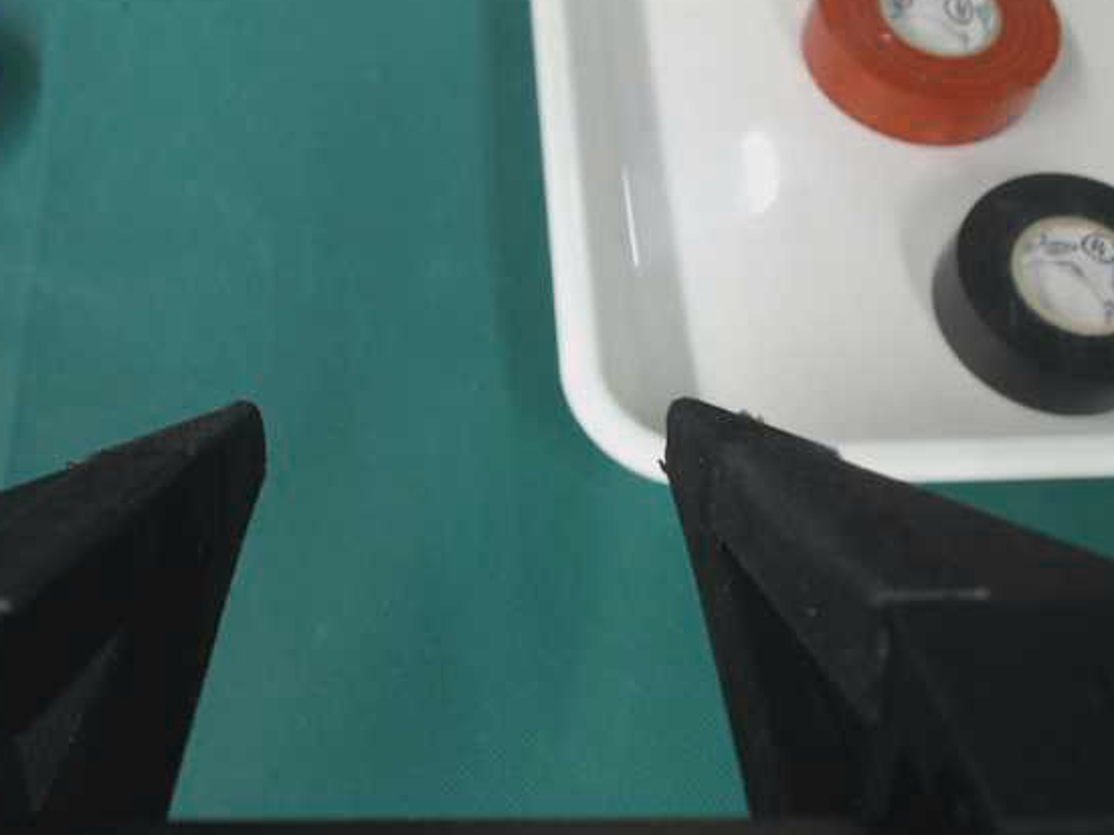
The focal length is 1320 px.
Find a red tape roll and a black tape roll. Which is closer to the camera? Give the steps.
Red tape roll: pixel (931, 31), depth ~ 38.9 cm
Black tape roll: pixel (1036, 277), depth ~ 35.0 cm
Depths: 35.0 < 38.9
Closer: black tape roll
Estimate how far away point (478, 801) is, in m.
0.297
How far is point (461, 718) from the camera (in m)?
0.306
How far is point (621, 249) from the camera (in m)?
0.367
